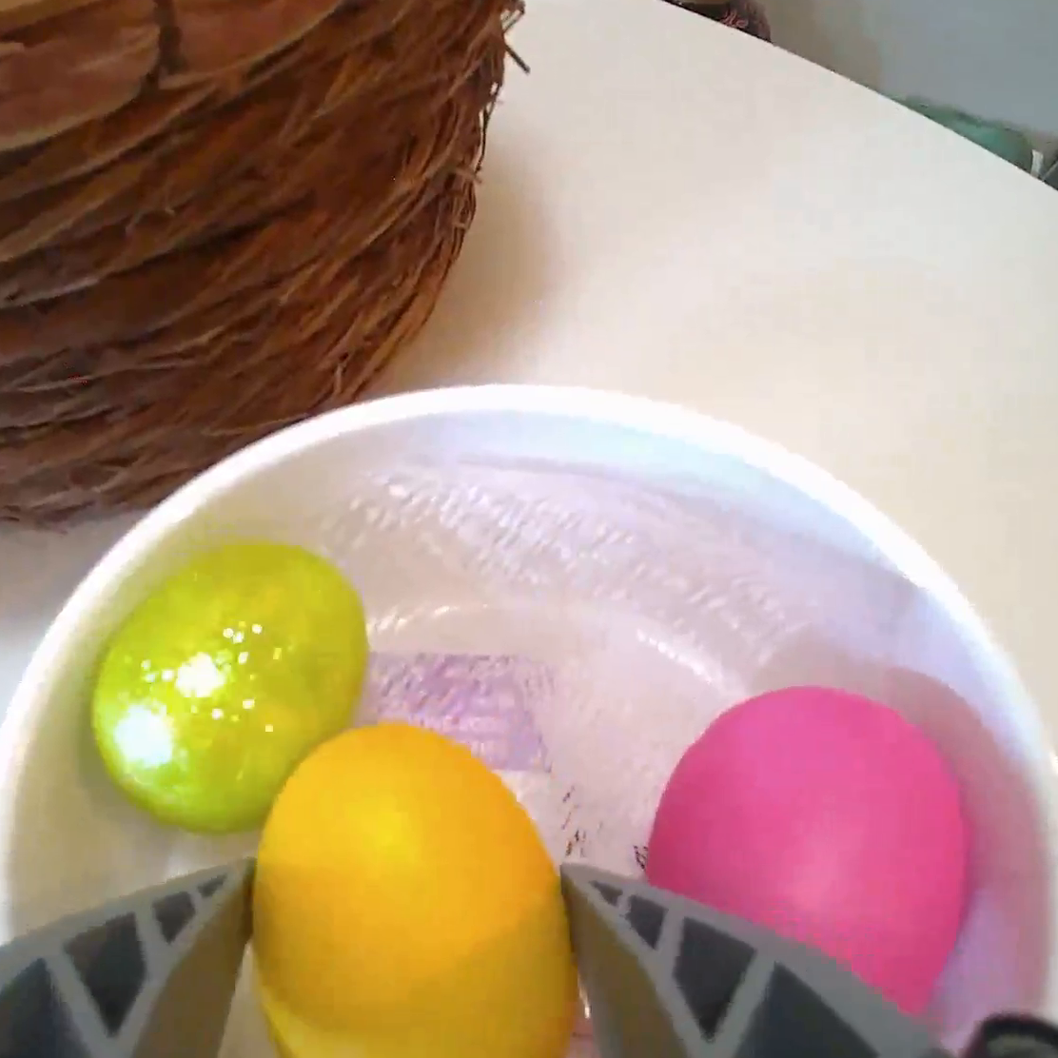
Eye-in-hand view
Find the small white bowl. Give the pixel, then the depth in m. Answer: (49,748), 0.122 m
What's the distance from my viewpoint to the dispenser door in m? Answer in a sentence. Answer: I don't see any dispenser door in this image.
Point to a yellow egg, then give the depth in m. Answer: (416,931), 0.105 m
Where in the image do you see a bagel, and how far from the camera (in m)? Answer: No bagel in view, so I can't say.
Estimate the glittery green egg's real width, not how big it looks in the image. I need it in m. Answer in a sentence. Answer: My estimate is 0.043 m.
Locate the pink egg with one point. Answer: (807,847)
